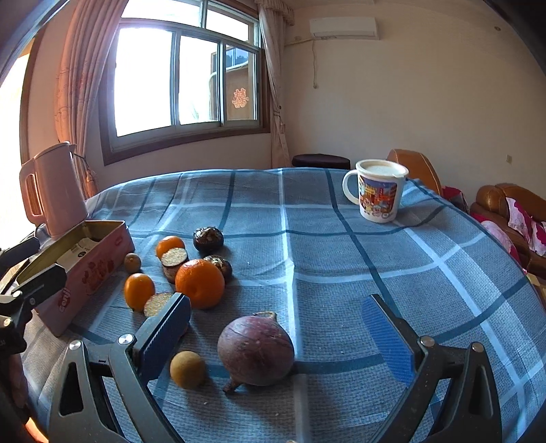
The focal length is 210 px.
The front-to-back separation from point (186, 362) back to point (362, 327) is five centimetres.
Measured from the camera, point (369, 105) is one hundred eighty-two centimetres away.
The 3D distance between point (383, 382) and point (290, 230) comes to twenty-four centimetres.
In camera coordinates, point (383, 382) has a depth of eleven centimetres.
